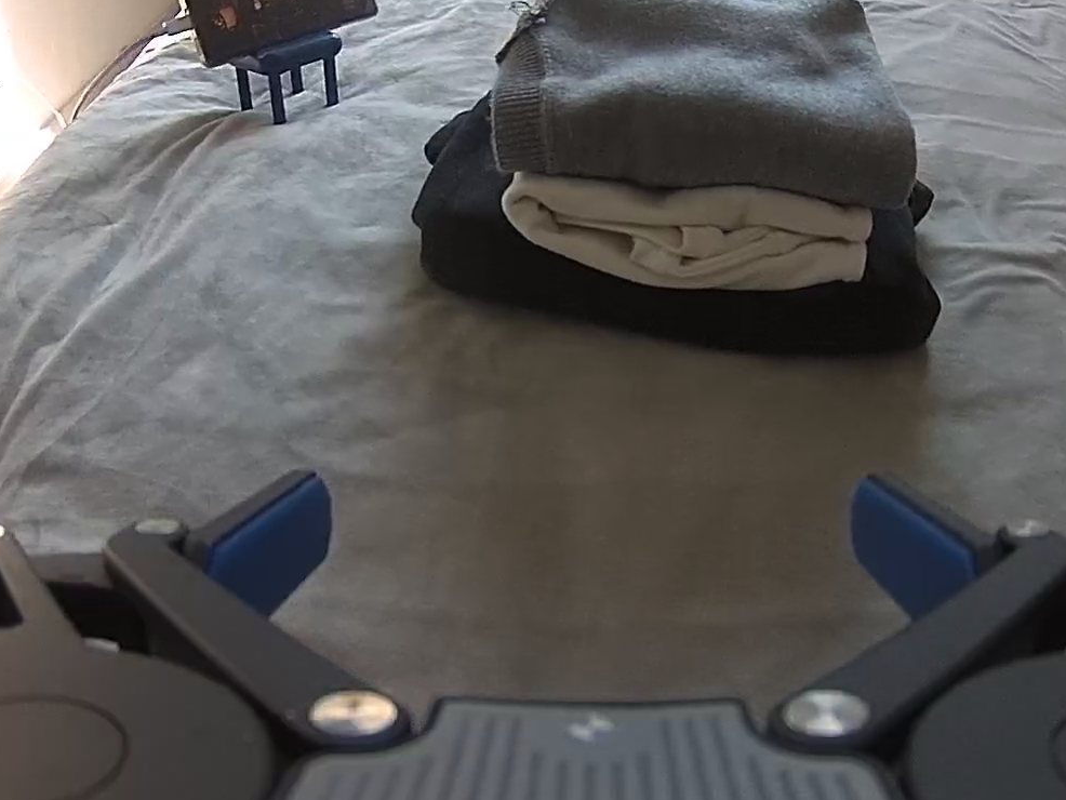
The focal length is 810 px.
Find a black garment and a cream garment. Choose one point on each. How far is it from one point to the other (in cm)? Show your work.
Black garment: at (674, 301), depth ≈ 38.6 cm
Cream garment: at (684, 240), depth ≈ 36.9 cm
Gap in the image plane ≈ 2.8 cm
Depth gap = 38.6 − 36.9 = 1.7 cm
Straight-line distance = √(gap in the image plane² + depth gap²) = √(2.8² + 1.7²) = 3.3 cm
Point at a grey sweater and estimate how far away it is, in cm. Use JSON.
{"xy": [696, 85], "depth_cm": 35.5}
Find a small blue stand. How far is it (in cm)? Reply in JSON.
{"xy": [289, 53], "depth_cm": 56.0}
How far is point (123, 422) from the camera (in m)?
0.336
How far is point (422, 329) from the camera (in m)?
0.402
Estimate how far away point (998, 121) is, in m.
0.611
